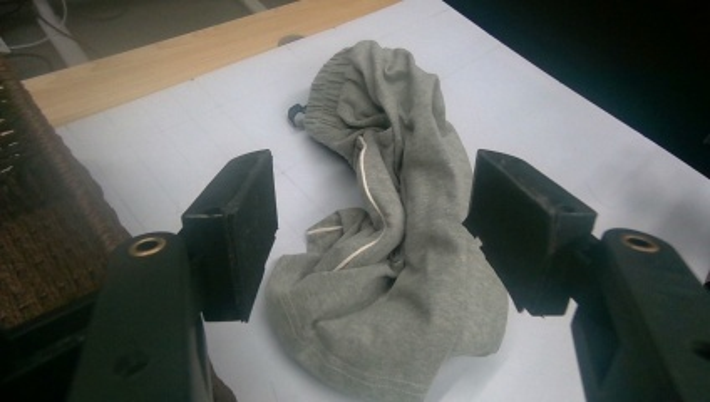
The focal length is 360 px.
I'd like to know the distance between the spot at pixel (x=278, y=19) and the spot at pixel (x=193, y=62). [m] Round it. Around 0.14 m
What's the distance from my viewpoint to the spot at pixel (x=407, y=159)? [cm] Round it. Around 27 cm
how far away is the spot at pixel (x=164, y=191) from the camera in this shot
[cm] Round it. Around 30 cm
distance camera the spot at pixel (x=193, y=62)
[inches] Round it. Around 16 in
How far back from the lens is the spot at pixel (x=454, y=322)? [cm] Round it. Around 22 cm
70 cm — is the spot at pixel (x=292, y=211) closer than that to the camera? Yes
